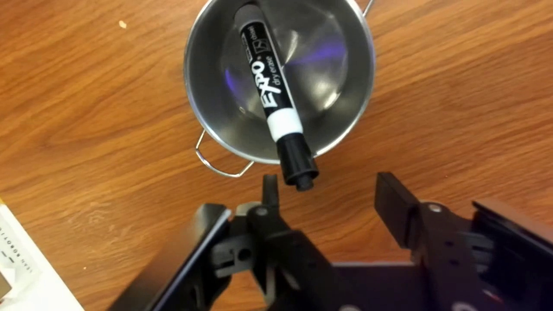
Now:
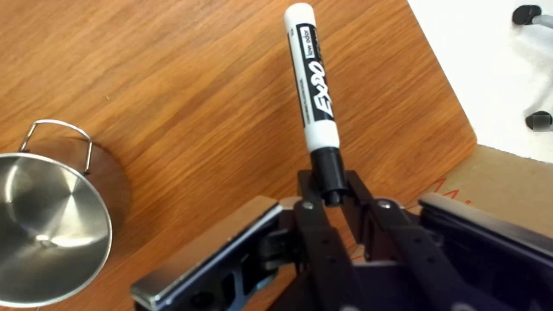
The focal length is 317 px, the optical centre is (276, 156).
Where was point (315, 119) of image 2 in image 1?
moved
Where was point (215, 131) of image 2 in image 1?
[466, 36]
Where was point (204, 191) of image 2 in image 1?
[418, 109]
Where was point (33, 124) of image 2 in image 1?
out of view
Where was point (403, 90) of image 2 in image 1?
out of view
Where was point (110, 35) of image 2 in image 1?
out of view
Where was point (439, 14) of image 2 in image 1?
out of view
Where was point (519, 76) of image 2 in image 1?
out of view
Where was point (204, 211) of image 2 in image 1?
[407, 131]
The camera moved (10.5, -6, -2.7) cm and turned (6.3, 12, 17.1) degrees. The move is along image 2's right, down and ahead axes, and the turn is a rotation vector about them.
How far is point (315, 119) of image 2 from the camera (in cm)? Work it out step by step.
Same point in image 1: it moved, so can't triangulate
Estimated depth ≈ 16.9 cm
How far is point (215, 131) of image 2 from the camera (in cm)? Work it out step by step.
Same point in image 1: (466, 36)
Lens distortion: small
With the camera's turn undone = (466, 36) rotated by (-6.3, -12, -17.1) degrees = (348, 47)
Parallax in x = 348 − 215 = 133 px
Pixels from centre = 348 − 276 = 72 px
Depth = (focal length × move right − pixels from centre × move ahead) ÷ parallax = (317 × 10.5 − 72 × (-2.7)) ÷ 133 = (3328.5 − (-194.4)) ÷ 133 = 3522.9 ÷ 133 = 26.5 cm
